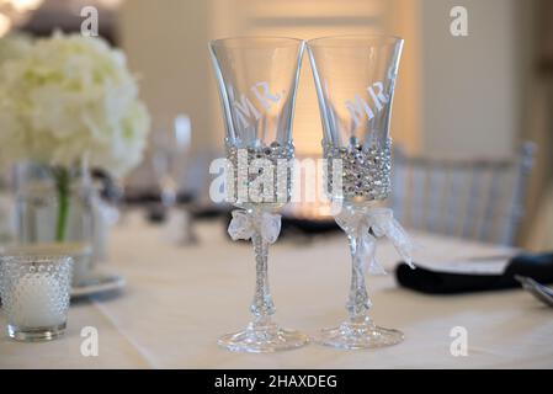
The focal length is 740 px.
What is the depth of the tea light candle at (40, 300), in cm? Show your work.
Opposite edges: (3, 302), (68, 302)
Actual size: about 7.4 cm
Size in the image = 68 - 3 = 65 px
Depth = focal length * actual size / size in the image = 740 * 7.4 / 65 = 84.2 cm
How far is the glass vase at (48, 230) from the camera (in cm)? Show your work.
Opposite edges: (74, 169), (78, 284)
Actual size: about 22.6 cm
Size in the image = sqrt((78 - 74)^2 + (284 - 169)^2) = 115 px
Depth = focal length * actual size / size in the image = 740 * 22.6 / 115 = 145.4 cm
